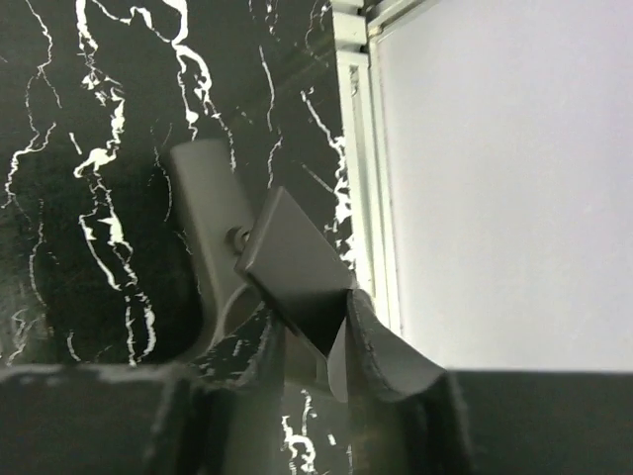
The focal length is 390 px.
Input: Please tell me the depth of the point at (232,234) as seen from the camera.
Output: I'd say 23 cm.
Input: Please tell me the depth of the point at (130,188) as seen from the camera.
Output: I'd say 21 cm.
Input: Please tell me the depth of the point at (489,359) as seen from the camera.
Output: I'd say 29 cm.
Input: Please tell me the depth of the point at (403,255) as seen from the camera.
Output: I'd say 34 cm.
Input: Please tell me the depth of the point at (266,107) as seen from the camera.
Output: I'd say 25 cm.
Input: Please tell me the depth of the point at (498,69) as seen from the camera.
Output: I'd say 25 cm.
